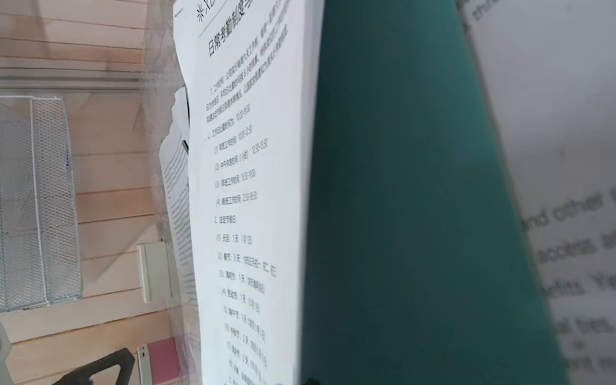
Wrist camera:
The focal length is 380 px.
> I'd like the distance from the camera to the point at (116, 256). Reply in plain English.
The point at (116, 256) has a depth from the camera of 731 mm.
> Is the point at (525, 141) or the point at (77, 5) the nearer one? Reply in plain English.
In the comparison between the point at (525, 141) and the point at (77, 5), the closer to the camera is the point at (525, 141).
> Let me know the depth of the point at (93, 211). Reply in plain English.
By my estimate, the point at (93, 211) is 724 mm from the camera.
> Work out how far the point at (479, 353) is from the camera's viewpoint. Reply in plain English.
The image puts the point at (479, 353) at a depth of 90 mm.
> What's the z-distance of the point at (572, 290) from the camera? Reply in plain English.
The point at (572, 290) is at a depth of 72 mm.
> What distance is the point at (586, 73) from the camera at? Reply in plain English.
Relative to the camera, the point at (586, 73) sits at a depth of 66 mm.
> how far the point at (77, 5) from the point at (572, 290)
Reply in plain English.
The real-world distance between the point at (77, 5) and the point at (572, 290) is approximately 688 mm.
